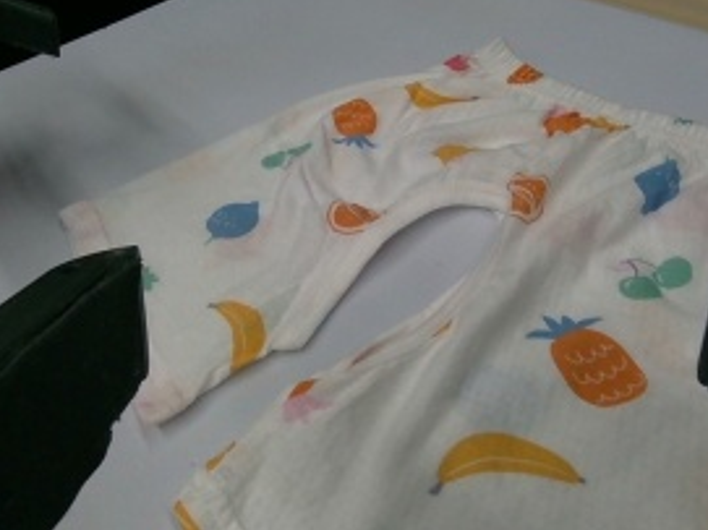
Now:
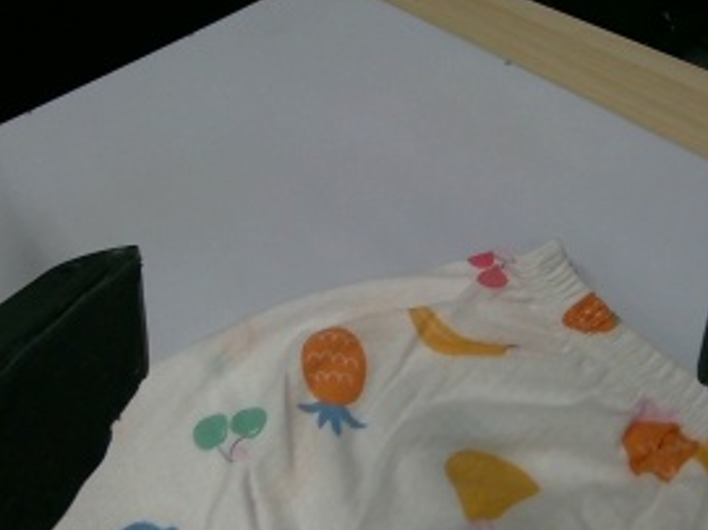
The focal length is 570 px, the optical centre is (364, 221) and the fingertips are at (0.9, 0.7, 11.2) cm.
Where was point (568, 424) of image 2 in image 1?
[509, 123]
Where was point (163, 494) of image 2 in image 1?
[245, 189]
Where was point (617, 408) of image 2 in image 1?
[541, 112]
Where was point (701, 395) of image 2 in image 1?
[594, 100]
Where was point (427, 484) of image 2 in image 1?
[419, 160]
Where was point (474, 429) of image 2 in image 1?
[449, 134]
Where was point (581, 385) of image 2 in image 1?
[518, 107]
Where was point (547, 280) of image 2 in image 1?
[496, 61]
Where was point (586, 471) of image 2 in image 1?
[520, 140]
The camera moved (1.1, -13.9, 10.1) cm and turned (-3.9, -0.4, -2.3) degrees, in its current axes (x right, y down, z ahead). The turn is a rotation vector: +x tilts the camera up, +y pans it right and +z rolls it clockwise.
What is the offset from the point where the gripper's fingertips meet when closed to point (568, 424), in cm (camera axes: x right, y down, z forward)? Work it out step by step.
Match in image 1: (509, 123)
Lens distortion: small
With the camera's turn undone = (509, 123) rotated by (3.9, 0.4, 2.3) degrees = (520, 88)
Disparity in y = 88 - 424 = -336 px
Pixels from centre = 88 - 221 = -133 px
Depth = (focal length * move down - pixels from centre * move ahead) / disparity = (570 * (-13.9) - (-133) * 10.1) / (-336) = (-7923 - (-1343.3)) / (-336) = -6579.7 / (-336) = 19.6 cm
Right of the camera = (x - centre x) * depth / focal length = (568 - 364) * 19.6 / 570 = 7.0 cm
Down from the camera = (y - centre y) * depth / focal length = (424 - 221) * 19.6 / 570 = 7.0 cm
From the fingertips = (right, down, depth) - fingertips = (7.0, 7.0, 19.6) - (0.9, 0.7, 11.2) = (6.1, 6.3, 8.4) cm
Is that point where the fingertips would close? no
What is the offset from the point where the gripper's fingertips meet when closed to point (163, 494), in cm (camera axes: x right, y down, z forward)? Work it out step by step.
Match in image 1: (245, 189)
Lens distortion: small
With the camera's turn undone = (245, 189) rotated by (3.9, 0.4, 2.3) degrees = (251, 145)
Disparity in y = 145 - 494 = -349 px
Pixels from centre = 145 - 221 = -76 px
Depth = (focal length * move down - pixels from centre * move ahead) / disparity = (570 * (-13.9) - (-76) * 10.1) / (-349) = (-7923 - (-767.6)) / (-349) = -7155.4 / (-349) = 20.5 cm
Right of the camera = (x - centre x) * depth / focal length = (163 - 364) * 20.5 / 570 = -7.2 cm
Down from the camera = (y - centre y) * depth / focal length = (494 - 221) * 20.5 / 570 = 9.8 cm
From the fingertips = (right, down, depth) - fingertips = (-7.2, 9.8, 20.5) - (0.9, 0.7, 11.2) = (-8.1, 9.1, 9.3) cm
Is that point where the fingertips would close? no
